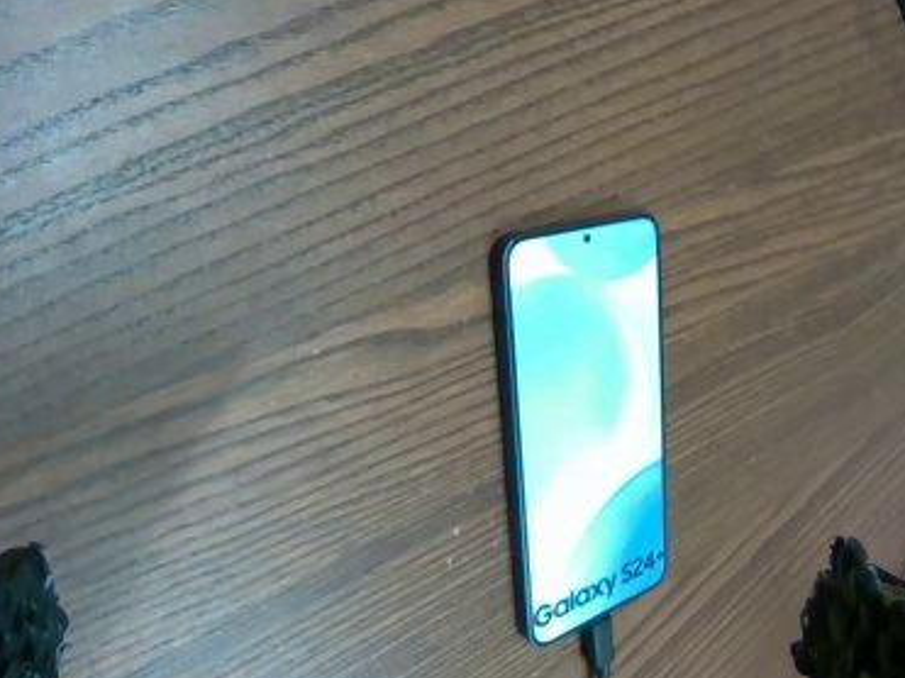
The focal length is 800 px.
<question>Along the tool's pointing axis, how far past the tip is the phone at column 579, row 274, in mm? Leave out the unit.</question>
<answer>190</answer>
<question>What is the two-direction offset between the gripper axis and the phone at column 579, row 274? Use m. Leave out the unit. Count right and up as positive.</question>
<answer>[0.047, -0.039]</answer>
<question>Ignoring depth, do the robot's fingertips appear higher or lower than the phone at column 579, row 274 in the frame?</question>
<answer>lower</answer>
